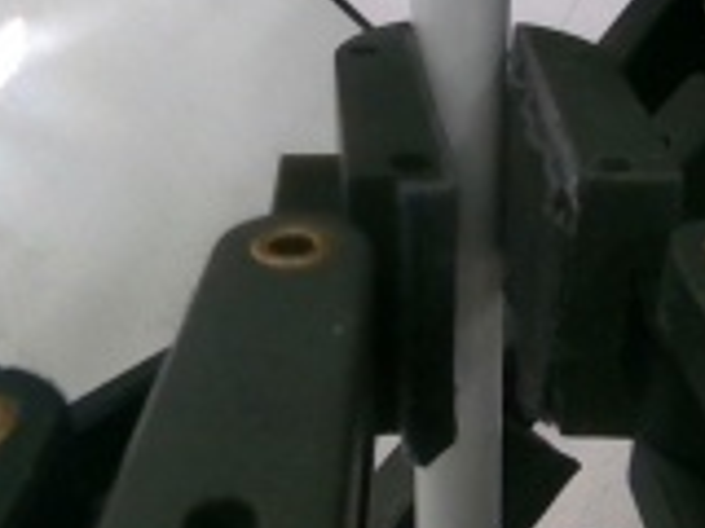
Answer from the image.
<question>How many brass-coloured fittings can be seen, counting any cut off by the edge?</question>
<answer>Two brass-coloured fittings</answer>
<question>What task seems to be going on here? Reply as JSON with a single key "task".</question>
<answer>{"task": "gripping a pale rod"}</answer>
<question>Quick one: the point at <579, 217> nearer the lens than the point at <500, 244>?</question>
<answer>yes</answer>
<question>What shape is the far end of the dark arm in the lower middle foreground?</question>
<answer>The end of the arm is rounded.</answer>
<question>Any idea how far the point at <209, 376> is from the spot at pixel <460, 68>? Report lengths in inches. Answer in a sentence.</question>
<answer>A straight line from the point at <209, 376> to the spot at pixel <460, 68> would be 2.0 inches long.</answer>
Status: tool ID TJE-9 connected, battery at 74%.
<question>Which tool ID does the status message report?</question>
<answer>The tool ID reported is TJE-9.</answer>
